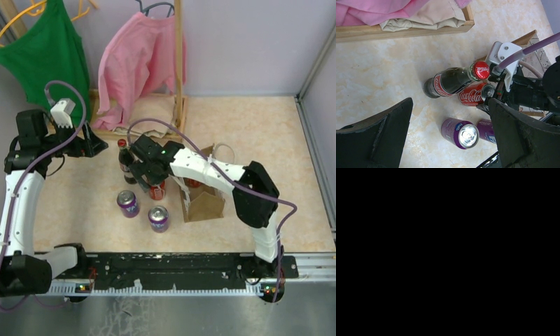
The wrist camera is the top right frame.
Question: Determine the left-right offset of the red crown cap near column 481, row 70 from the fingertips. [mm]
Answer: right: 42 millimetres

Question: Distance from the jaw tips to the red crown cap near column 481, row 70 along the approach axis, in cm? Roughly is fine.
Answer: 5 centimetres

